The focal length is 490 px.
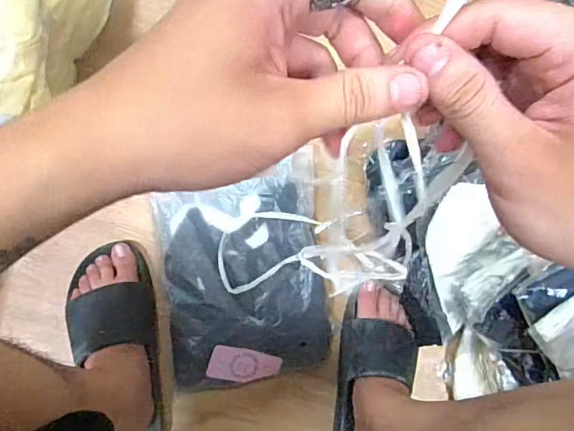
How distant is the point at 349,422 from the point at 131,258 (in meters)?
0.372

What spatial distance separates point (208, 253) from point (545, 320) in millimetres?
408

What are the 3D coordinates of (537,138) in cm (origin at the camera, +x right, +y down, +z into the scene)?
(9.1, -2.8, 17.6)

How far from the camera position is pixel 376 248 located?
0.713 m

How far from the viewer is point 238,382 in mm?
668

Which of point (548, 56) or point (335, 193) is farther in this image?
point (335, 193)

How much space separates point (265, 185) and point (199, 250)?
0.125 metres

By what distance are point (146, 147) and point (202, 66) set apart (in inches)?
1.29

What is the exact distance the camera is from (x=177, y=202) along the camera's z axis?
25.68 inches

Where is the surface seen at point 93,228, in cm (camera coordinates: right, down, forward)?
(-27.2, 1.9, 68.6)

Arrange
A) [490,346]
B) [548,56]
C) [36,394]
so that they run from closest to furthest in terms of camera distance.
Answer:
1. [548,56]
2. [36,394]
3. [490,346]

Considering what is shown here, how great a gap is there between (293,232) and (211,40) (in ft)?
1.675

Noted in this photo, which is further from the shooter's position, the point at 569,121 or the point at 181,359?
the point at 181,359

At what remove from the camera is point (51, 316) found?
670mm

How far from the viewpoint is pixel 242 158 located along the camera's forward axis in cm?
17.1

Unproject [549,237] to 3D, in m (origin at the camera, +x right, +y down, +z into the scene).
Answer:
(0.100, 0.009, 0.187)

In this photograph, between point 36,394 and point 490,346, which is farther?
point 490,346

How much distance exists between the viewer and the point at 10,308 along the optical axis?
2.165 feet

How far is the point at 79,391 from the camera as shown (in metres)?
0.456

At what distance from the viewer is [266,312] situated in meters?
0.655

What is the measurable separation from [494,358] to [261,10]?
62.6 cm

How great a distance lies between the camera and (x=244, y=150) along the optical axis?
17.0 centimetres

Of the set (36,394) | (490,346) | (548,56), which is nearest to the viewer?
(548,56)
